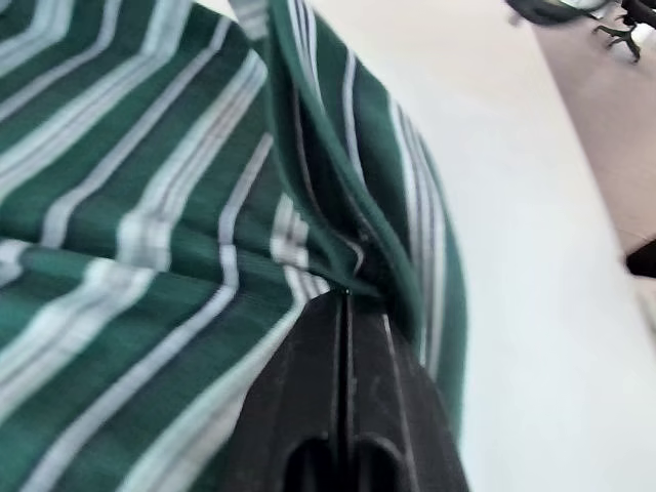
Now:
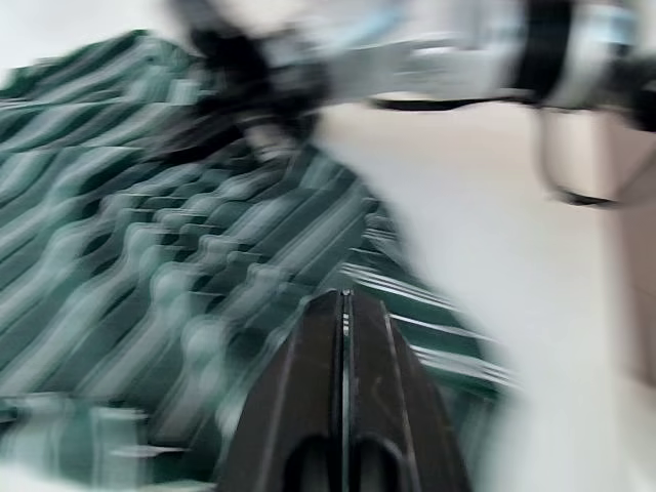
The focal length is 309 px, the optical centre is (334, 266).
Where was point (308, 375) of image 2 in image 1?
on the gripper
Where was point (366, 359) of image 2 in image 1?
on the gripper
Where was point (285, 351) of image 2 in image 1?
on the gripper
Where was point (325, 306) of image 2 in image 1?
on the gripper
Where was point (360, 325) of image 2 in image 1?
on the gripper
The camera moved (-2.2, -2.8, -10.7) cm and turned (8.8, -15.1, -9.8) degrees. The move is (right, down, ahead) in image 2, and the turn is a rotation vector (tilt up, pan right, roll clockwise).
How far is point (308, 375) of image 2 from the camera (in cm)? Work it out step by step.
Same point in image 1: it moves with the camera, so can't triangulate
Estimated depth ≈ 6.0 cm
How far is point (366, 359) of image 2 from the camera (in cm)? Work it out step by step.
Same point in image 1: it moves with the camera, so can't triangulate
Estimated depth ≈ 6.3 cm
